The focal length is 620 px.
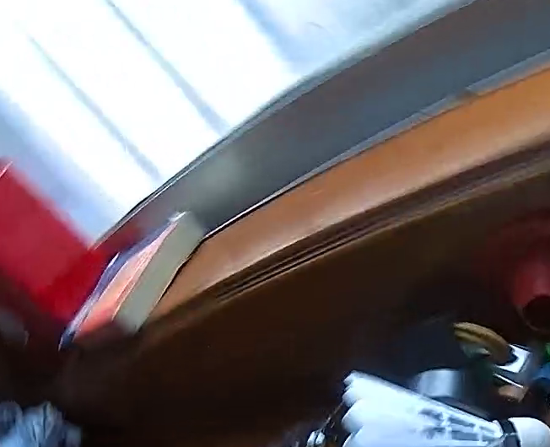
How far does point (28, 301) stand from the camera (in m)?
0.580

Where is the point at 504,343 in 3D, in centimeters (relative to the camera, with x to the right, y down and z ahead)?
(9.9, 5.1, 25.7)

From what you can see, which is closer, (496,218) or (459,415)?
(459,415)

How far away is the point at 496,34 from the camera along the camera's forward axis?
354mm

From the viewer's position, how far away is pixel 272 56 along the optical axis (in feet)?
1.840

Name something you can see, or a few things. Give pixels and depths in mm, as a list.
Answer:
- white shuttlecock (423,445): 210 mm

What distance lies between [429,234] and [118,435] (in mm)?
413

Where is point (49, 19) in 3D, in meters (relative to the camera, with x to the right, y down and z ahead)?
(-0.251, -0.229, 0.632)

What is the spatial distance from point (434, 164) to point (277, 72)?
0.299 metres

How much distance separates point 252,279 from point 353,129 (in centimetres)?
14.2

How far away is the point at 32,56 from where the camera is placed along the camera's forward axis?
0.671 m

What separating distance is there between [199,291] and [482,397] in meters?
0.220

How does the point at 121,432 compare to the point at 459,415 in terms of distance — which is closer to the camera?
the point at 459,415

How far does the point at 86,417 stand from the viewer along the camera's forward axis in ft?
1.912

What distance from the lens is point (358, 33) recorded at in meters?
0.511

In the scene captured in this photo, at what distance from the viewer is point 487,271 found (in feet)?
0.910

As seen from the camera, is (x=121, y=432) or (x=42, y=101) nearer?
(x=121, y=432)

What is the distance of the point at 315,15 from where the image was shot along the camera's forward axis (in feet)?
1.703
